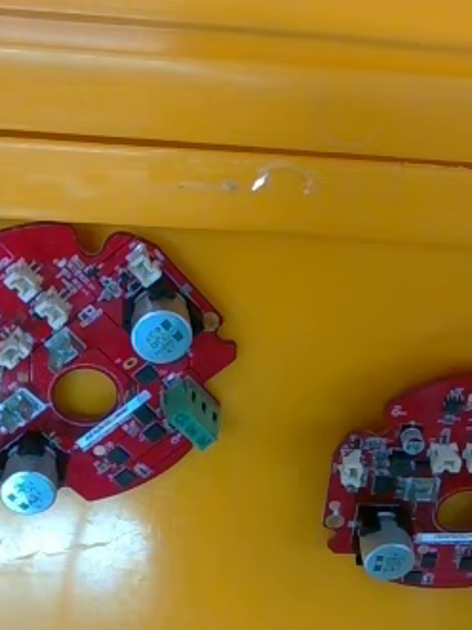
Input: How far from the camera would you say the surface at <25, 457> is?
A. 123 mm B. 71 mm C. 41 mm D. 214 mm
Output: D.
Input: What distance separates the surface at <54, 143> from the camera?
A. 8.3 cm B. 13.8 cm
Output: B.
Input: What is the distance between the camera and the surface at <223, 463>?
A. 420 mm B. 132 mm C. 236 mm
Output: C.
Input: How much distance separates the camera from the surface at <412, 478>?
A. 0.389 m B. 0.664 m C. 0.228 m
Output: C.
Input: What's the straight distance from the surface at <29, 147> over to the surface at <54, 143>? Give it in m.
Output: 0.005 m
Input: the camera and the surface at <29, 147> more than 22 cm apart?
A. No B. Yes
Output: A.
